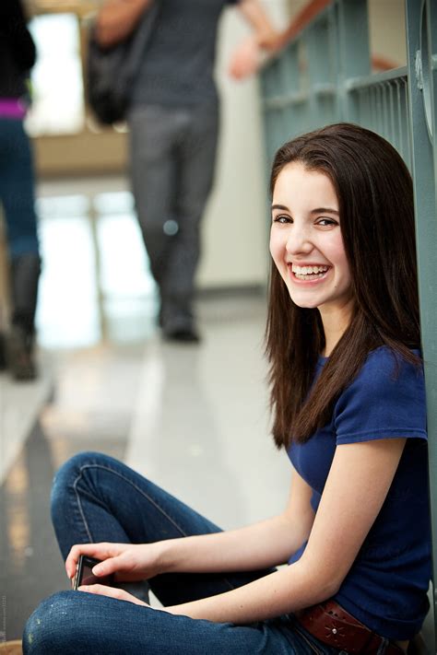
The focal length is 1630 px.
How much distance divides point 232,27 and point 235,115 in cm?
42

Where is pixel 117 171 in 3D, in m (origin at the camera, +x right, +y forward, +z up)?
(-0.82, 13.28, 1.27)

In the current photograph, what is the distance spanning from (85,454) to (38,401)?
2929 millimetres

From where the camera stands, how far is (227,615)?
192cm

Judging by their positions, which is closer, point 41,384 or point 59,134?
point 41,384

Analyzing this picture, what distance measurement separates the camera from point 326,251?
6.24 feet

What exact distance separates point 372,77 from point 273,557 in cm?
86

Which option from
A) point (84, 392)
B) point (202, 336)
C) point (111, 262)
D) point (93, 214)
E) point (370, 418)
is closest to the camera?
point (370, 418)

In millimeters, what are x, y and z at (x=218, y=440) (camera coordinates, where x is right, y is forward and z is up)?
(1, 4409, -307)

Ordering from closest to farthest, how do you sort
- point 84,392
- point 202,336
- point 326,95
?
point 326,95, point 84,392, point 202,336

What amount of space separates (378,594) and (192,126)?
476 centimetres

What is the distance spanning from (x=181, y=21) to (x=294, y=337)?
14.5 ft

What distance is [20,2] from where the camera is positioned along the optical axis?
18.3 ft

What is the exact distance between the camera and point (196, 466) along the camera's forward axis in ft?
13.3

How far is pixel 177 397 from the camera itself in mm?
5184

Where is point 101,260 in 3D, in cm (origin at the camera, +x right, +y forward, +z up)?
(-71, 988, 41)

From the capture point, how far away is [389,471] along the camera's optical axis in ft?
5.97

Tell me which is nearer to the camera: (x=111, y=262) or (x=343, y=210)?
(x=343, y=210)

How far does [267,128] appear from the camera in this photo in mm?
7157

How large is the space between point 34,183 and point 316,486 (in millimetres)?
4016

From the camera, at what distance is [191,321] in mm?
6595

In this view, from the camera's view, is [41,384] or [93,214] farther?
[93,214]

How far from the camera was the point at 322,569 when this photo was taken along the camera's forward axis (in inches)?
73.7
